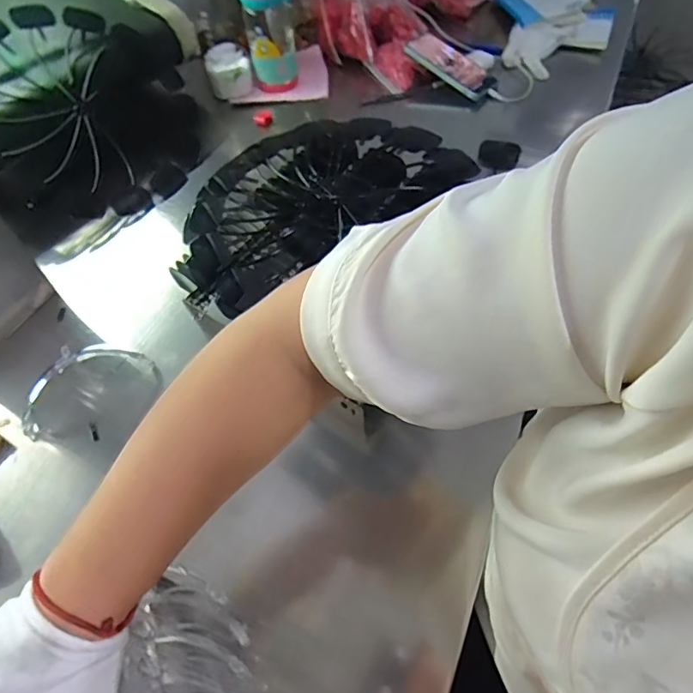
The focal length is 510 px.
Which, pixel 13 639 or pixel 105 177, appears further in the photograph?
pixel 105 177

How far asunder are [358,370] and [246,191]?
1.369 feet

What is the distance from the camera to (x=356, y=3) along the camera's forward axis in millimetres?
849

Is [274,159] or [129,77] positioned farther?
[129,77]

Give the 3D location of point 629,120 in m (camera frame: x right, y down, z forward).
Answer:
(0.112, -0.089, 0.199)

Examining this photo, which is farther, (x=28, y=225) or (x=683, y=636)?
(x=28, y=225)

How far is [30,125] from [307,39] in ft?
1.536

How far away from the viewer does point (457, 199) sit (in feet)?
0.779

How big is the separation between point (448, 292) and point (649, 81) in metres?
1.548

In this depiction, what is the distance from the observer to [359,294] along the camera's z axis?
244 millimetres

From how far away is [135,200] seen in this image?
73.9cm

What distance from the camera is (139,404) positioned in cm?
60.6

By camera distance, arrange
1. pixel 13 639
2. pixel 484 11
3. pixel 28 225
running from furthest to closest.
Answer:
pixel 484 11
pixel 28 225
pixel 13 639

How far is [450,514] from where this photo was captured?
0.616m

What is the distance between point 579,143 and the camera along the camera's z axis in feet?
0.646

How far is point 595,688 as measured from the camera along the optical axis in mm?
224

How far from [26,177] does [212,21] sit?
44.5cm

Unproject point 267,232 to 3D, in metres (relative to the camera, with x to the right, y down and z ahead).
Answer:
(-0.088, -0.126, 0.561)

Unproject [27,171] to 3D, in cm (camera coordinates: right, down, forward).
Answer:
(-42.4, -23.2, 67.0)

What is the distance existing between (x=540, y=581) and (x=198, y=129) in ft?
2.651

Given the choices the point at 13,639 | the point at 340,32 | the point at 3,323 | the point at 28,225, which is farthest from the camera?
the point at 340,32

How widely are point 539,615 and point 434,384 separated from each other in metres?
0.122

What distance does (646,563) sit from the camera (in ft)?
0.615
